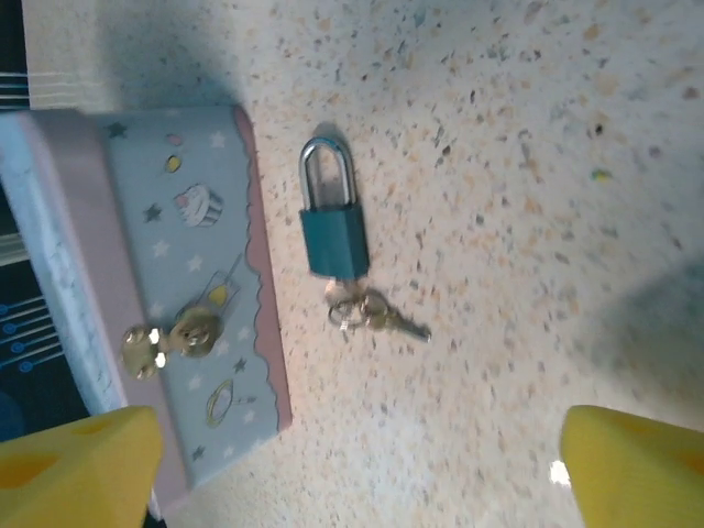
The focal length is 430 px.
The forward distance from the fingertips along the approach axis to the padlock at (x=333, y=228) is 6.6cm.
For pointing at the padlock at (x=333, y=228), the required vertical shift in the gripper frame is up.
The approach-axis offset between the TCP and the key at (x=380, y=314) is 6.1cm.
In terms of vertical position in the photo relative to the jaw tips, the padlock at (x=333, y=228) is further up.
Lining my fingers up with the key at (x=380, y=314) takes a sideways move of 0.8cm to the right.
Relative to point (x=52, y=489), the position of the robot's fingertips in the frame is higher.
